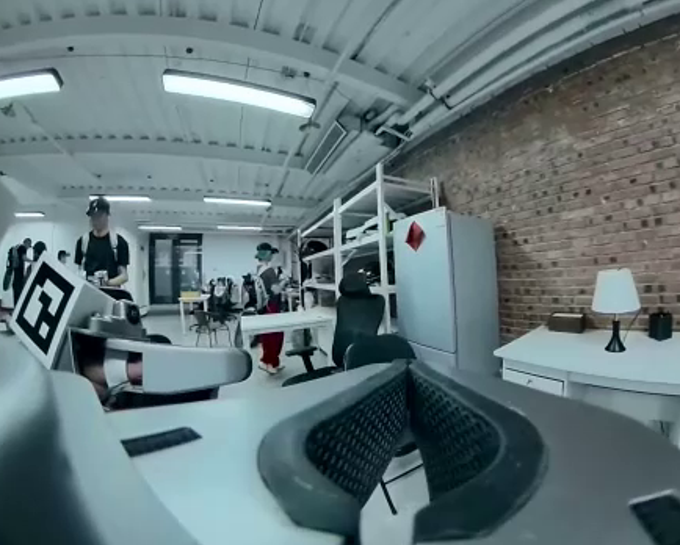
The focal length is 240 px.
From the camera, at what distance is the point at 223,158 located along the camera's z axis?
292.8 centimetres

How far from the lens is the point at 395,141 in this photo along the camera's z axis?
223.1cm

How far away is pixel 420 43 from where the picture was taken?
126.6 cm

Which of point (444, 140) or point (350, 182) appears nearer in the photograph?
point (444, 140)

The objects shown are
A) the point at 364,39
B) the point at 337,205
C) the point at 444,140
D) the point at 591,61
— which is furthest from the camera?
the point at 337,205

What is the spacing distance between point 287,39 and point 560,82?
199.7 cm

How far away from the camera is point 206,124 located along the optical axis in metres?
2.457

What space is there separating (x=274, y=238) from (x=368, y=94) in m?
3.455

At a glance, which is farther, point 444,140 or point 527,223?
point 444,140

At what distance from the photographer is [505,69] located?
97.6 centimetres

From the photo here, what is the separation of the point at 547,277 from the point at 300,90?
2.640m

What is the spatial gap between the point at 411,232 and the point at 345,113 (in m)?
1.792

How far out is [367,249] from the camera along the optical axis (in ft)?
7.955

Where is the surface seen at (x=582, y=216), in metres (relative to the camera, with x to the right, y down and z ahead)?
(1.369, -0.298, 0.871)

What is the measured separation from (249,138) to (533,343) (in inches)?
140.42

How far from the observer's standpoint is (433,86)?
1.379 meters

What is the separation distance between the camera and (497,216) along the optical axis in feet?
4.694

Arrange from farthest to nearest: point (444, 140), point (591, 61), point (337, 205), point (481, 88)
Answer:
point (337, 205)
point (444, 140)
point (481, 88)
point (591, 61)

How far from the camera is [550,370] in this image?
711 millimetres

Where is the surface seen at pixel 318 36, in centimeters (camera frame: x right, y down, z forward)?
(-28.2, -174.5, 132.7)

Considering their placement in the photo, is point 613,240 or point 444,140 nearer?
point 613,240

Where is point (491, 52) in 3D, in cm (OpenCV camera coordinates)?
(85.1, -138.2, 88.8)

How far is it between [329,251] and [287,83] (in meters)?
1.792
